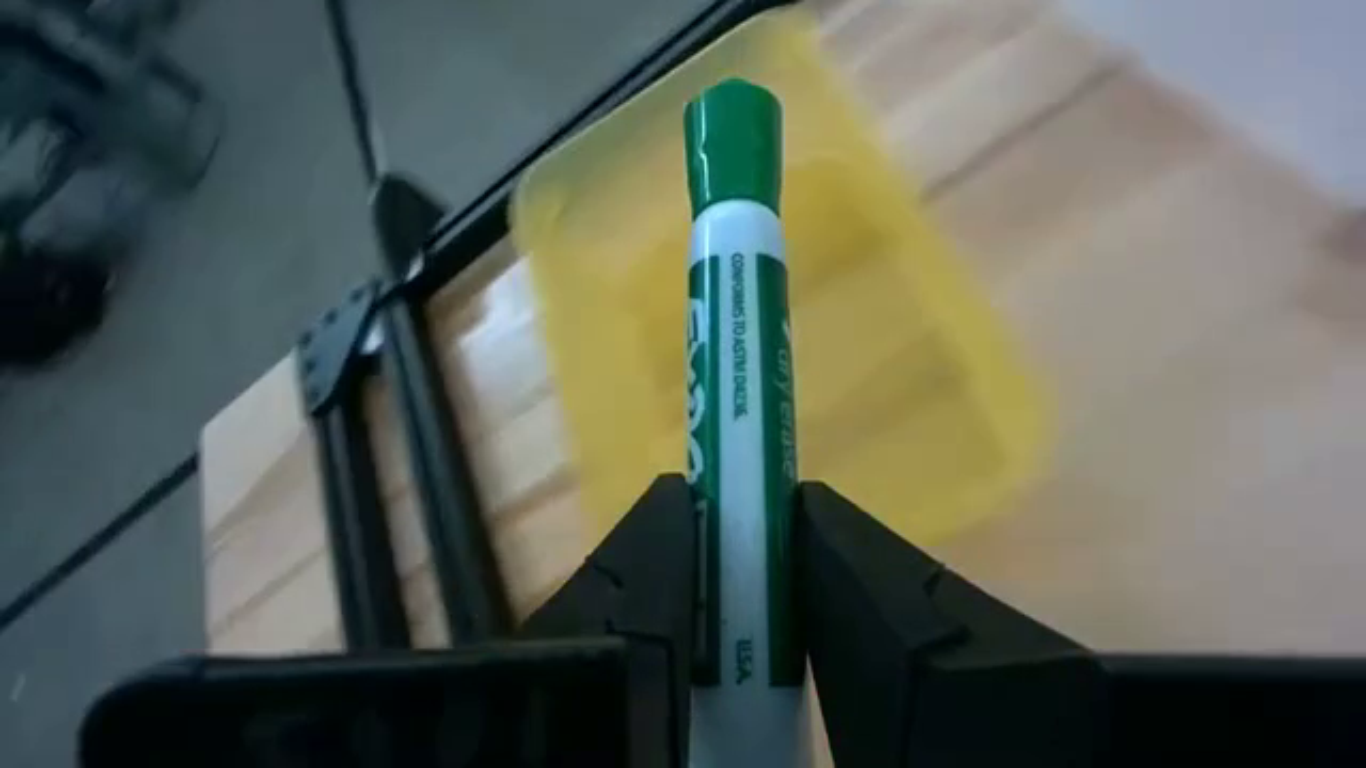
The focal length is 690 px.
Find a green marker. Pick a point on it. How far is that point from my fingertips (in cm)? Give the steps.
Where the fingertips would meet: at (753, 511), depth ≈ 11.0 cm
Green marker: at (741, 417), depth ≈ 9.4 cm
Forward = object depth − fingertip depth = 9.4 − 11.0 = -1.6 cm
Right of the fingertips ≈ -0.3 cm
Down from the fingertips ≈ -1.5 cm
Total distance = √(forward² + right² + down²) = √((-1.6)² + (-0.3)² + (-1.5)²) = 2.2 cm
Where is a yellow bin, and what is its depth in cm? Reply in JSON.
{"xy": [918, 395], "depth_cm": 23.4}
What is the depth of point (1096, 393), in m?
0.21
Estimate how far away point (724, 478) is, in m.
0.09
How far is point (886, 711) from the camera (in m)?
0.07
